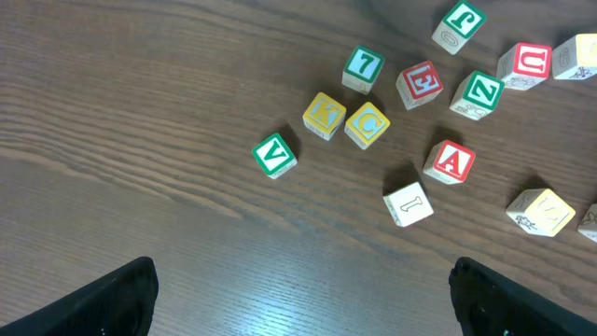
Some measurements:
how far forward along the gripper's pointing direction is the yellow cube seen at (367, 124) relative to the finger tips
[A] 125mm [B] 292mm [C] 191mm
C

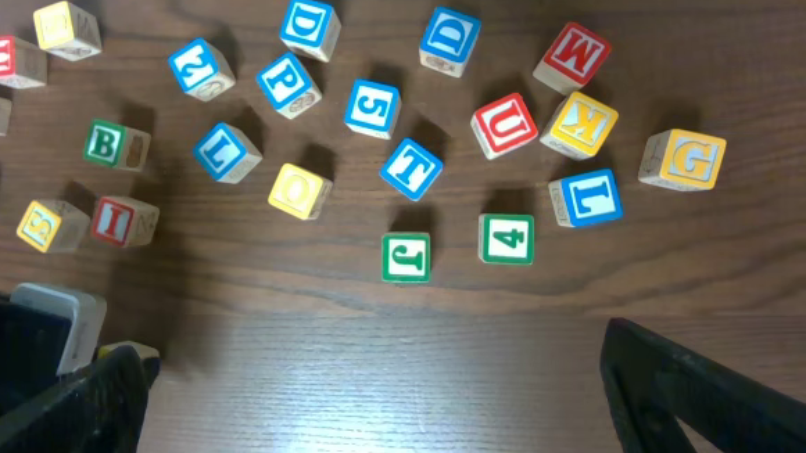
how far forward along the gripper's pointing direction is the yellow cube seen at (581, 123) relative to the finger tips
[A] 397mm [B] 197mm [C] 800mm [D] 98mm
B

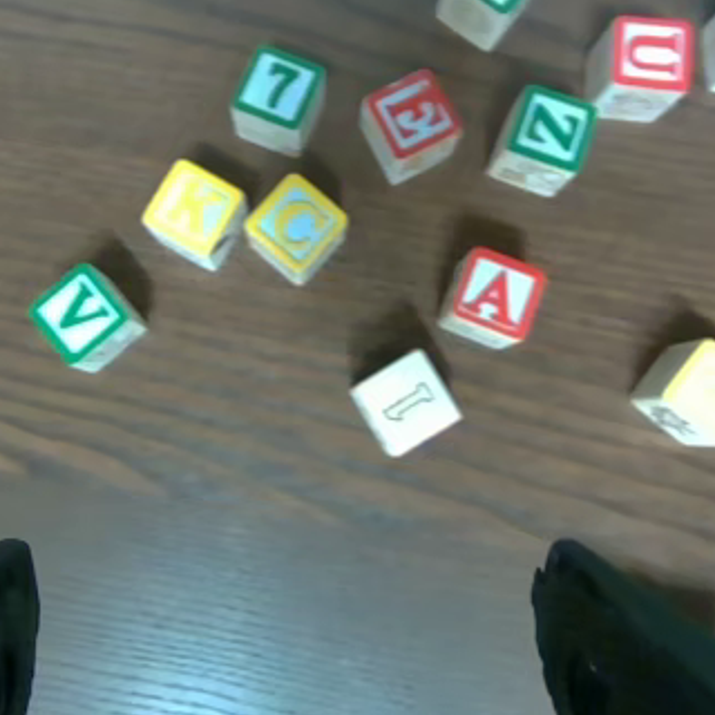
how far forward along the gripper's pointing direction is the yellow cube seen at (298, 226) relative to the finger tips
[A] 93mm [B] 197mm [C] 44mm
B

